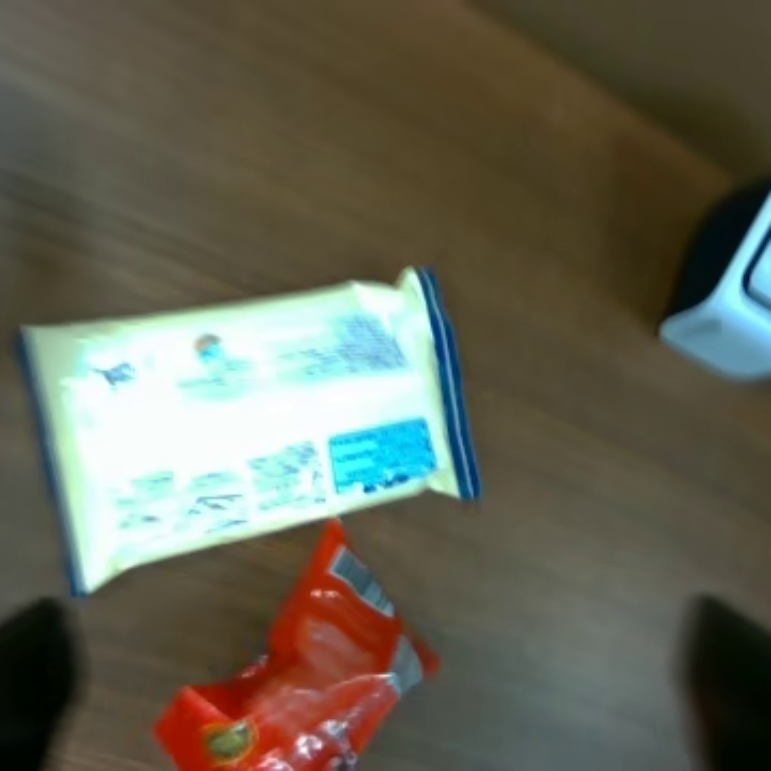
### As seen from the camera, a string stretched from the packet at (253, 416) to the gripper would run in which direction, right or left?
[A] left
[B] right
B

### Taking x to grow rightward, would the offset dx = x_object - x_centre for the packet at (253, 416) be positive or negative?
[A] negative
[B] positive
A

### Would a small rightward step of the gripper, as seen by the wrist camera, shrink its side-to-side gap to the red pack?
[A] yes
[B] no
B

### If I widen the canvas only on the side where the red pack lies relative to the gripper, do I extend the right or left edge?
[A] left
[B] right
A

